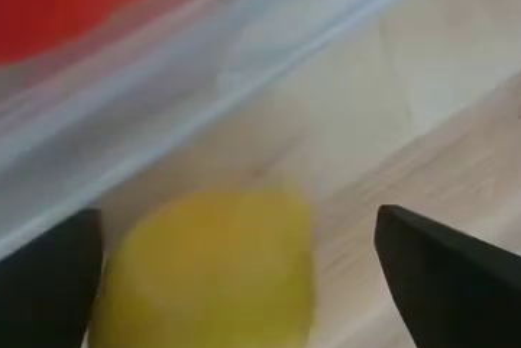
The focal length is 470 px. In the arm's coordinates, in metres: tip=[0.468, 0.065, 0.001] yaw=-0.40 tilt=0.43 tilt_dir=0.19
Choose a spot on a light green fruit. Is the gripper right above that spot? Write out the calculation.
Light green fruit: pixel (201, 322)
Where the gripper would land: (241, 224)
Offset right in the image: about -0.014 m
Offset up in the image: about -0.015 m
Image right, in the arm's axes = (cos(yaw), sin(yaw)) = (cos(-0.40), sin(-0.40)) = (0.921, -0.389)
Image up, in the arm's axes = (-sin(yaw), cos(yaw)) = (0.389, 0.921)
Move = offset right * image right + offset up * image up = -0.014 * (0.921, -0.389) + (-0.015) * (0.389, 0.921) = (-0.019, -0.008) m
Target = tip + move = (0.468, 0.065) + (-0.019, -0.008) = (0.449, 0.057) m
Distance to move = sqrt((-0.019)^2 + (-0.008)^2) = 0.021 m
Lined up (within 0.02 m)? 0.021 >= 0.02, so no
